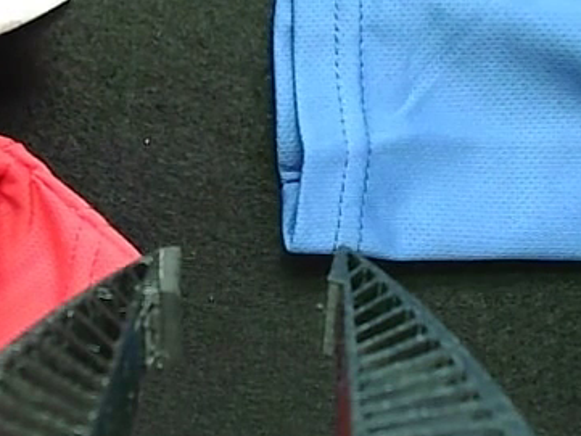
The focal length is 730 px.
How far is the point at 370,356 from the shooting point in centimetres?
10.5

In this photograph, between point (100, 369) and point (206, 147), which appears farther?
point (206, 147)

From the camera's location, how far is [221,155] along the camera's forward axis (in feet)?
0.59

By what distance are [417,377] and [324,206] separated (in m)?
0.08

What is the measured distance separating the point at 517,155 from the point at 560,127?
12mm

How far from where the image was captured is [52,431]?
0.09 m

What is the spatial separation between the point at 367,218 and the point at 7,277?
90mm

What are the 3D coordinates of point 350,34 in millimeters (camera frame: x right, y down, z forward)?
(15, -45, 176)

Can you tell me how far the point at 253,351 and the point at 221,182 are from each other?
0.143 ft

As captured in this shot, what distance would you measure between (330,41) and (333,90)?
0.01m

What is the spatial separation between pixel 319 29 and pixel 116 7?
5.1cm

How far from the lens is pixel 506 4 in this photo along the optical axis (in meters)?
0.18

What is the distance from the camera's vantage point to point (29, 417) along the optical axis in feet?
0.29

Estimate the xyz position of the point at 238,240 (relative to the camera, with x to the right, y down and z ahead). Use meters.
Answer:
(-0.013, 0.006, 0.184)

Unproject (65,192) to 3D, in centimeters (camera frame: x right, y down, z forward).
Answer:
(-5.4, -0.6, 17.3)

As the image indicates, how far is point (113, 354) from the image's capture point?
10.3cm

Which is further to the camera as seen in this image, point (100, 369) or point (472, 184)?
point (472, 184)

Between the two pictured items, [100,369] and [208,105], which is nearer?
[100,369]

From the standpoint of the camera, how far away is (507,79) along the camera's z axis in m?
0.18

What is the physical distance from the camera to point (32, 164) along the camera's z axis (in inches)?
6.73

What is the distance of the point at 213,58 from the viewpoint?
0.18 m
